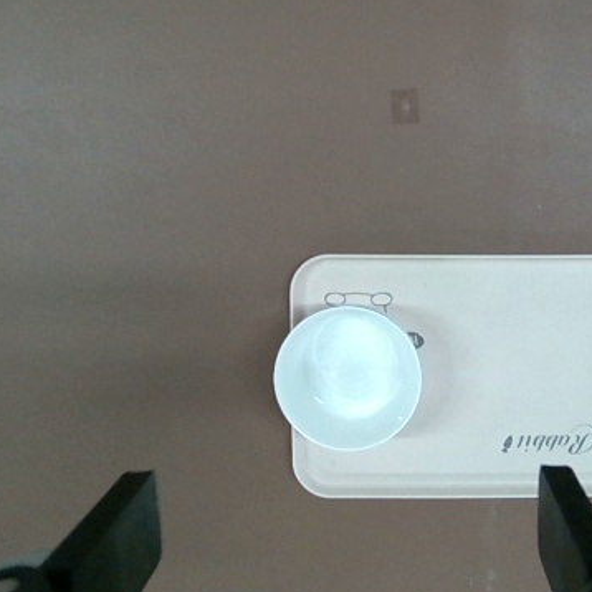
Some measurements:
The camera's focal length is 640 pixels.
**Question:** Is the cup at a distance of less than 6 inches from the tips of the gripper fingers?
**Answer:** no

